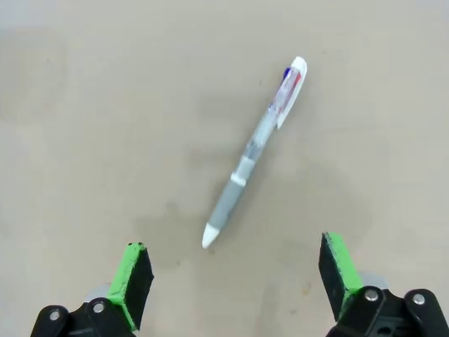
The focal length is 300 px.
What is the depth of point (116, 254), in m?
0.213
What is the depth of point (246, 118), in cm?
20.3
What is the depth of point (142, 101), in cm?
20.1
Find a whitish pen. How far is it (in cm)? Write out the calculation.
Pixel: (255, 157)
Opposite edges: (204, 248), (304, 59)
Size in pixels = sqrt((304 - 204)^2 + (248 - 59)^2) = 214 px
Actual size: about 14.9 cm
Depth = focal length * actual size / size in pixels = 300 * 14.9 / 214 = 20.9 cm
